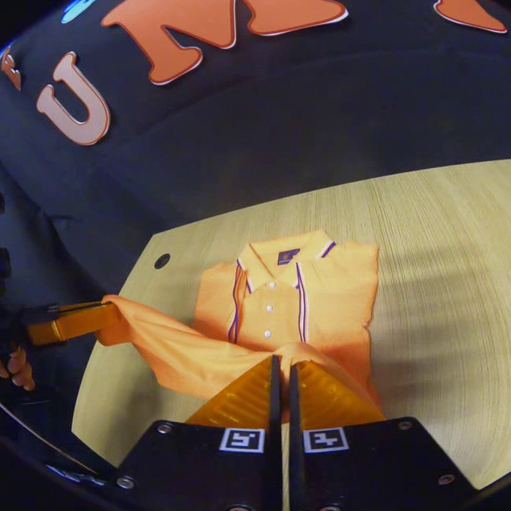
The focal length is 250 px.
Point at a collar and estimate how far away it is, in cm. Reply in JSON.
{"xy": [313, 243], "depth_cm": 41.4}
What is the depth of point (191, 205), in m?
0.624
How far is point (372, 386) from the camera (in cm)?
22.2
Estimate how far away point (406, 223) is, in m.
0.372
